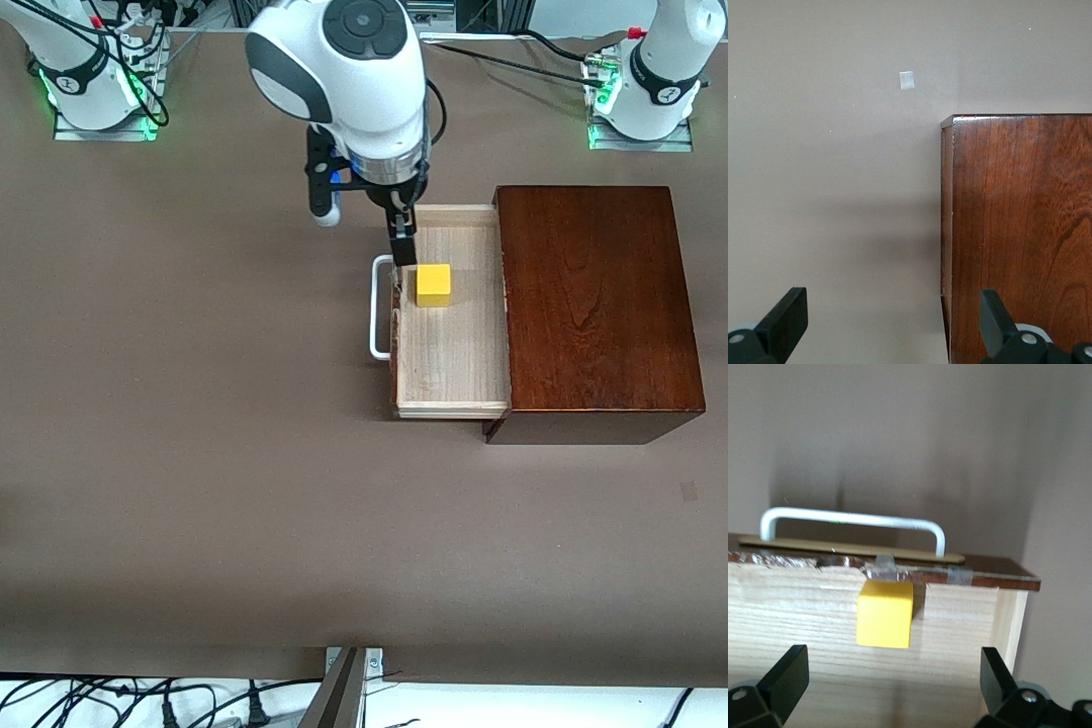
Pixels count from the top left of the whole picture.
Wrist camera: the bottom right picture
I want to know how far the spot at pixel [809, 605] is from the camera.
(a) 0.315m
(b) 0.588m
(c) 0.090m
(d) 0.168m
(a)
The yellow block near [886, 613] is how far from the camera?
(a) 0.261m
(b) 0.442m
(a)
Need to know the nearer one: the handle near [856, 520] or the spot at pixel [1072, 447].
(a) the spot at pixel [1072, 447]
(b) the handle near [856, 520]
(b)
